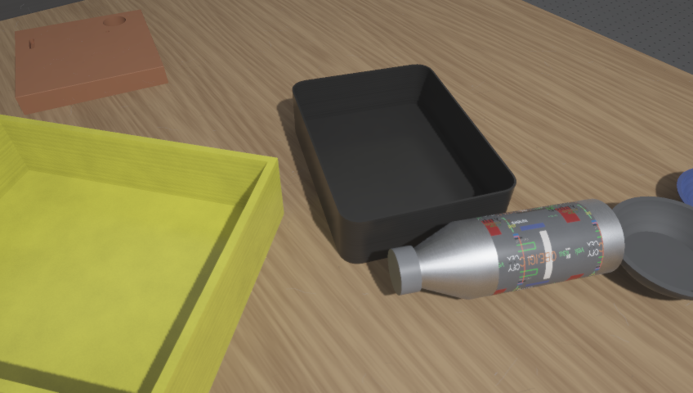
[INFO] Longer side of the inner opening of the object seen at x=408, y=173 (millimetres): 171
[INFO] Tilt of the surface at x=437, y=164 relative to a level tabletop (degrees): 0
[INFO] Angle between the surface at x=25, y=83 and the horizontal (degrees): 0
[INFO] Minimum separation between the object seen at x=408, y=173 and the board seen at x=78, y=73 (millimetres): 155
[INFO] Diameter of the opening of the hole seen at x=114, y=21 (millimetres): 25
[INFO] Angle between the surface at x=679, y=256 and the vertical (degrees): 90
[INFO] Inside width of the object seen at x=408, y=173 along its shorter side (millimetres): 128
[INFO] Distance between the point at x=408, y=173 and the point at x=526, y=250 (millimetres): 138
